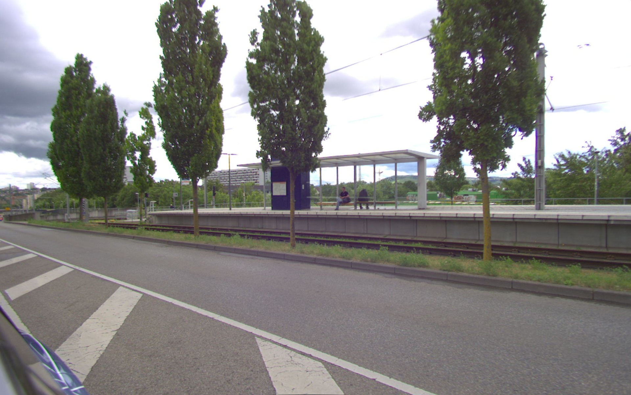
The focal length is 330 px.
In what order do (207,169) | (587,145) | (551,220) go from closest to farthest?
1. (551,220)
2. (207,169)
3. (587,145)

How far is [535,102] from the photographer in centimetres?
624

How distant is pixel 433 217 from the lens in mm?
12610

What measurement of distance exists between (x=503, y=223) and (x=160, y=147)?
44.0 feet

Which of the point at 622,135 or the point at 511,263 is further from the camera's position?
the point at 622,135

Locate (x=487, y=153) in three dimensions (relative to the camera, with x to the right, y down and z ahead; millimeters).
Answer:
(3588, -852, 6668)

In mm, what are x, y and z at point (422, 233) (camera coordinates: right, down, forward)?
(4656, 1489, 13619)

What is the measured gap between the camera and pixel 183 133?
42.7 ft

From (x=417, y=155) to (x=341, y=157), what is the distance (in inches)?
137

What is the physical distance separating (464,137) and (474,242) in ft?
21.4

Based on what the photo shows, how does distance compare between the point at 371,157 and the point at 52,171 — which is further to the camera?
the point at 52,171

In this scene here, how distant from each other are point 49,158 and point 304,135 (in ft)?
73.4

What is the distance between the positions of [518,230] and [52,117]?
29665 mm

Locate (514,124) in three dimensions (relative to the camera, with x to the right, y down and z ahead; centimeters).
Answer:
(413, -141, 662)

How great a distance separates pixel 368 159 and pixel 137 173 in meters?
12.1

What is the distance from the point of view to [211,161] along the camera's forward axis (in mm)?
13640

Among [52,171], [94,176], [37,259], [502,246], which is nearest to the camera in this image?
[37,259]

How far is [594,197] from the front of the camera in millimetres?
20523

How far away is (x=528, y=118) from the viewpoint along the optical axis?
20.5ft

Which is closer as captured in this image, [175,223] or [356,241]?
[356,241]

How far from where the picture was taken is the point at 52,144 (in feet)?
79.1

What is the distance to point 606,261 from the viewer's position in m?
8.88

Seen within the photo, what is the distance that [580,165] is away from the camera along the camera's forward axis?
69.8 feet
